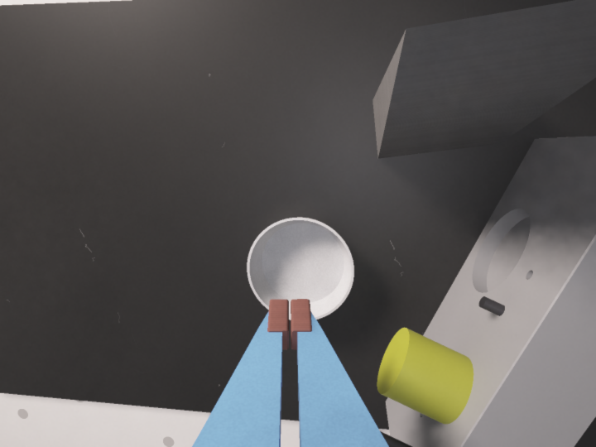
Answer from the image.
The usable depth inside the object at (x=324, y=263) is 0.014 m.
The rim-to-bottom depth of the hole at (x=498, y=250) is 0.008 m.
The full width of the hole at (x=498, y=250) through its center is 0.045 m.
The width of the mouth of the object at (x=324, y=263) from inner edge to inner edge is 0.057 m.
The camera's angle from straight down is 13°.
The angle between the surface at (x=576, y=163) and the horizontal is 90°.
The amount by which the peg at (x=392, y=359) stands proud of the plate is 0.029 m.
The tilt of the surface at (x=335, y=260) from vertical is 90°.
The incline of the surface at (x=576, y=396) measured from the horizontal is 0°.
